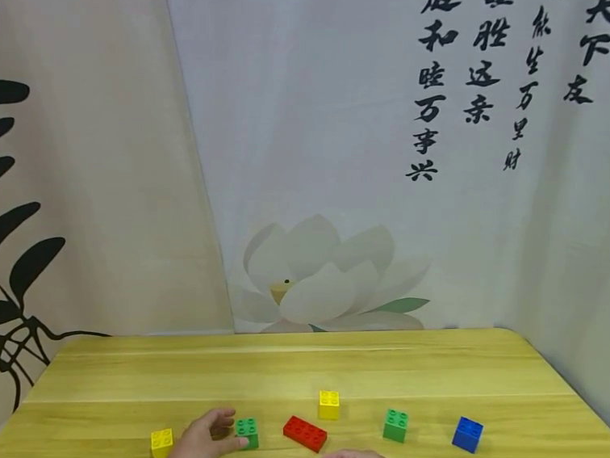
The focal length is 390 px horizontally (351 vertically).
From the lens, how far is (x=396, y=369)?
2.457 feet

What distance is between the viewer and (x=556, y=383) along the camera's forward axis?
745mm

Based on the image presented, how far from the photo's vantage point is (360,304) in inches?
32.56

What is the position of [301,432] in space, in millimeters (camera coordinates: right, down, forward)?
(-5, 353, 585)

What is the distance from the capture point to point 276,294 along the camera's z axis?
31.09 inches

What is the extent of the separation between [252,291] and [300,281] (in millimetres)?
102

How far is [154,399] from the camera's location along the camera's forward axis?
2.091 feet

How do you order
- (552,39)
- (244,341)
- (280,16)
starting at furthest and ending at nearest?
(244,341)
(552,39)
(280,16)

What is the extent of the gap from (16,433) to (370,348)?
65.9 centimetres

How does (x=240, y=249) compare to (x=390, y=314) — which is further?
(x=390, y=314)

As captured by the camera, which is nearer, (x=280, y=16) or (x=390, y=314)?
(x=280, y=16)

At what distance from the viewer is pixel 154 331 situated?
80.4 centimetres

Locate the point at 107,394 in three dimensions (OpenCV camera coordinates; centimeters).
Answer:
(-36.0, 33.4, 64.4)

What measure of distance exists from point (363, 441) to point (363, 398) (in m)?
0.089

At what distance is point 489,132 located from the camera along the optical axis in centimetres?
67.0

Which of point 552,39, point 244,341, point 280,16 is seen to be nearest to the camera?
point 280,16

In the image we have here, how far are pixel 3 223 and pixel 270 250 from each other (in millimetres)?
471

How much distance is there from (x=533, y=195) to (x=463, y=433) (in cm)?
45.9

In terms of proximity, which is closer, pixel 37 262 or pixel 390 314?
pixel 37 262

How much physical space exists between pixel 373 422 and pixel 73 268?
0.627 m

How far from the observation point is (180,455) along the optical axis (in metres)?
0.457

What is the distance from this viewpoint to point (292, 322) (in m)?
0.835

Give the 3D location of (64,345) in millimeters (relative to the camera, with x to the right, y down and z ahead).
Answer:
(-520, 280, 760)
